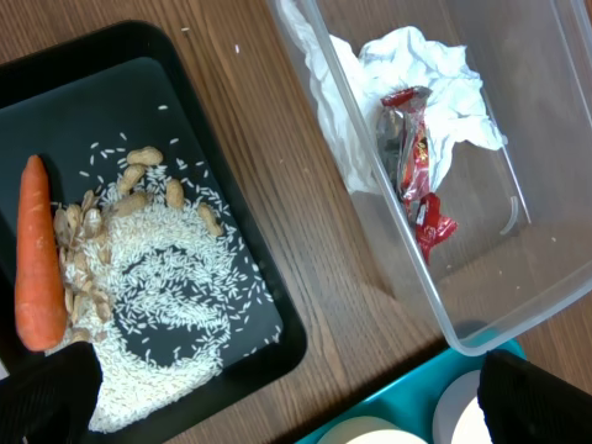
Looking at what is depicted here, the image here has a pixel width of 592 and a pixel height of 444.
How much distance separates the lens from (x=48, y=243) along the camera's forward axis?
274 mm

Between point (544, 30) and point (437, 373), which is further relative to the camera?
point (437, 373)

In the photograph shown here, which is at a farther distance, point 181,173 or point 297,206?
point 297,206

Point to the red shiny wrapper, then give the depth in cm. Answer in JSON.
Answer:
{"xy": [419, 160], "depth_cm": 31.0}

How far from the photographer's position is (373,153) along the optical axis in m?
0.25

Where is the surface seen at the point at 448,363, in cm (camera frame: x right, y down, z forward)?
(14.3, 13.3, 37.6)

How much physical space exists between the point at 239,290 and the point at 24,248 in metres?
0.15

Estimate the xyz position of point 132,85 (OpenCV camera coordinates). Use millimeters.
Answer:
(-123, -102, 299)

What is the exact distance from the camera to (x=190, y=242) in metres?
0.31

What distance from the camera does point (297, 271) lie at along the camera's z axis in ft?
1.12

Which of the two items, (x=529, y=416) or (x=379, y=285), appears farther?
(x=379, y=285)

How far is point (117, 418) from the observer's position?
12.04 inches

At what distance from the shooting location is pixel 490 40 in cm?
35.4

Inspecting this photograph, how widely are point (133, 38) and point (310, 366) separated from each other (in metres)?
0.29

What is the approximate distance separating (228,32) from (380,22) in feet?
0.43

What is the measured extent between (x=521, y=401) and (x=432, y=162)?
0.28 metres

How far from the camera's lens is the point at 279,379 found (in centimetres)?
34.1

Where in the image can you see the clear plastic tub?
[563,160]

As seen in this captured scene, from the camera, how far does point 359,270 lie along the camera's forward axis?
35.5 cm
